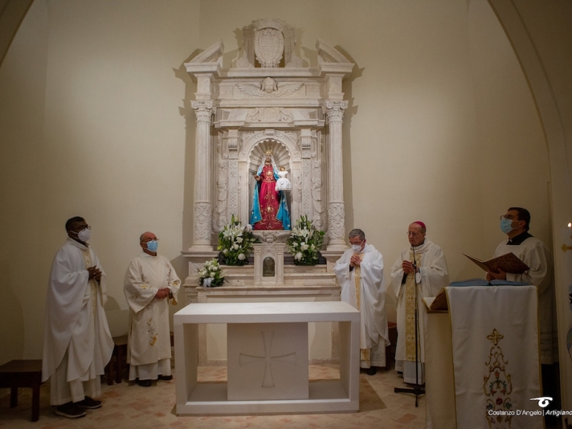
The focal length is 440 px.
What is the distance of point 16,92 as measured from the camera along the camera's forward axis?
5.92 meters

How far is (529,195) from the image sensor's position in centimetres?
574

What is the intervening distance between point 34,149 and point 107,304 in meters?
2.59

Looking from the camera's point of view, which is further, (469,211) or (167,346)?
(469,211)

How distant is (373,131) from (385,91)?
738mm

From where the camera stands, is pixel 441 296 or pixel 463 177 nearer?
pixel 441 296

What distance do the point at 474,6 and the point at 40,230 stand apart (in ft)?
25.7

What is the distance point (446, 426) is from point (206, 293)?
3.94 metres

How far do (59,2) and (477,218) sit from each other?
7645 mm

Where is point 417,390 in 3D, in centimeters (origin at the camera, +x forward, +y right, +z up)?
(469, 140, -187)

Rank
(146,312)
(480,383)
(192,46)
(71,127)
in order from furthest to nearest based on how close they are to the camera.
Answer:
(192,46)
(71,127)
(146,312)
(480,383)

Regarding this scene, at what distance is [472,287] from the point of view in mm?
3283

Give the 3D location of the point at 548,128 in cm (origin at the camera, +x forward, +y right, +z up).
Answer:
(358, 213, 70)

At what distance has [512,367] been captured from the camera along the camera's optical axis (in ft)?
10.7

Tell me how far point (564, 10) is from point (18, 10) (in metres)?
4.11

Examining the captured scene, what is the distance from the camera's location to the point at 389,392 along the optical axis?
17.1 feet

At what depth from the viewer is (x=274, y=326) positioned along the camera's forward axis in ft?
15.4

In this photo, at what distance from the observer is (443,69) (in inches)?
302

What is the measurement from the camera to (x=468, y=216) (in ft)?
24.5

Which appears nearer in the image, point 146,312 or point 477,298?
point 477,298

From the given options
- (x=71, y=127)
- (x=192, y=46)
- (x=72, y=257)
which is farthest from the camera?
(x=192, y=46)

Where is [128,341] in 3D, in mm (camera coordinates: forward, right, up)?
(5789, -2053, -1654)

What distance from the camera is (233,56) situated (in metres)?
8.34
